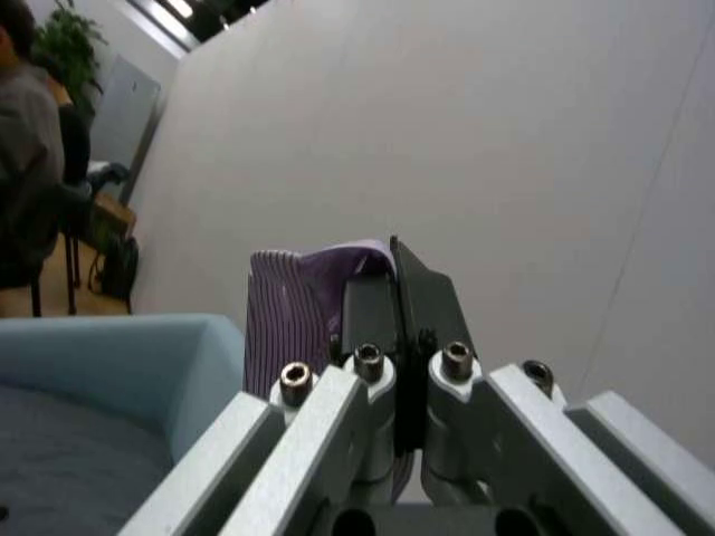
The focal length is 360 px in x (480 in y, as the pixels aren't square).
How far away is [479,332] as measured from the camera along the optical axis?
2.245ft
